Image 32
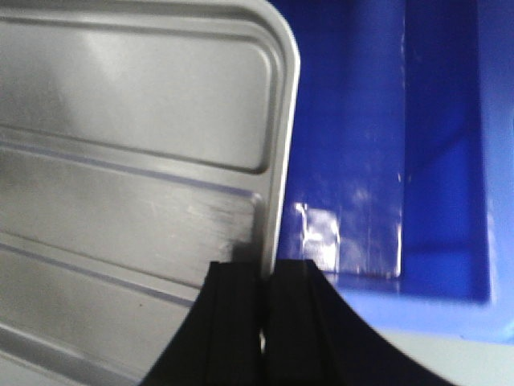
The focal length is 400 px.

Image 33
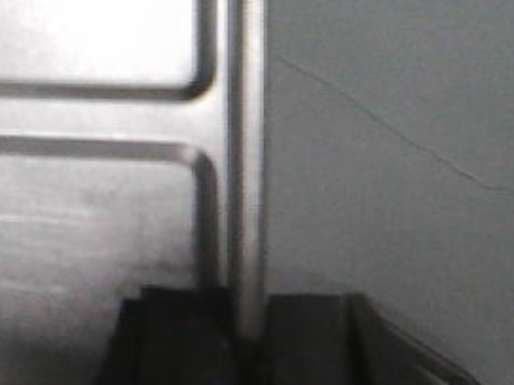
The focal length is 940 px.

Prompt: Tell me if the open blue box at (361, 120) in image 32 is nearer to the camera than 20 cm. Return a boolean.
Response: False

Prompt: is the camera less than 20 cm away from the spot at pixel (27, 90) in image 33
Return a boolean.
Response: True

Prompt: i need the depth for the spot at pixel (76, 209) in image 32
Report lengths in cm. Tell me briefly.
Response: The depth is 14.3 cm.

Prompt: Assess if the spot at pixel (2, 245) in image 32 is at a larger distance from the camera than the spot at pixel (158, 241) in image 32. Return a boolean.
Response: True

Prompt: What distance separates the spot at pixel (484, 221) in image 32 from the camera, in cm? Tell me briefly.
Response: Depth: 18.5 cm.

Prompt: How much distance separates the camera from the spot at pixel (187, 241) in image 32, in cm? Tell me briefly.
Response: About 13.1 cm from the camera.

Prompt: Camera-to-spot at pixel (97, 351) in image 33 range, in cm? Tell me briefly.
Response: It's about 13.3 cm away.

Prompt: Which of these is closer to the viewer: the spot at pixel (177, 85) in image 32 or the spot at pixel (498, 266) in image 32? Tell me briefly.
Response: The spot at pixel (177, 85) in image 32 is closest.

